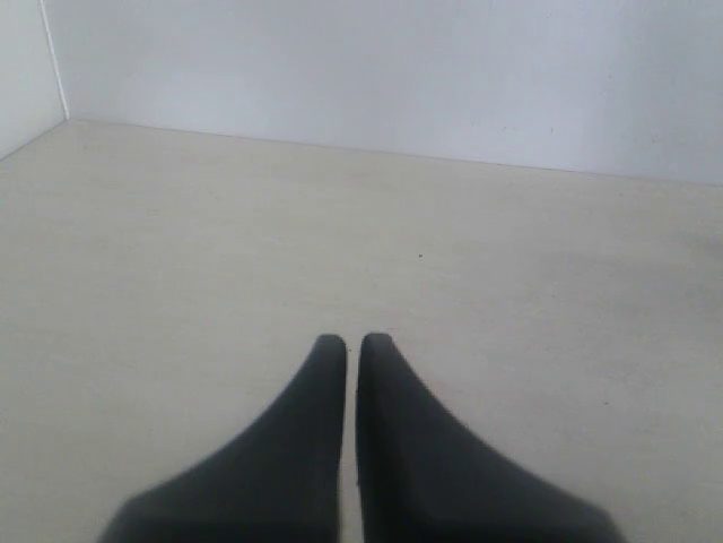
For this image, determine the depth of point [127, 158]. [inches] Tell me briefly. Point [127, 158] sits about 25.2 inches away.
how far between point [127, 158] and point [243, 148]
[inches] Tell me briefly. Somewhere around 5.2 inches.
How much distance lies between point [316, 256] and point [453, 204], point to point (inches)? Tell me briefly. Around 6.9 inches.
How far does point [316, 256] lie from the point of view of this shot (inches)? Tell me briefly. 19.2 inches, roughly.
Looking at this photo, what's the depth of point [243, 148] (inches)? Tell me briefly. Somewhere near 26.8 inches.
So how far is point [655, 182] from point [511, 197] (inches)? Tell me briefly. ~7.5 inches
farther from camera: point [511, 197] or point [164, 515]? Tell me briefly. Point [511, 197], I'd say.
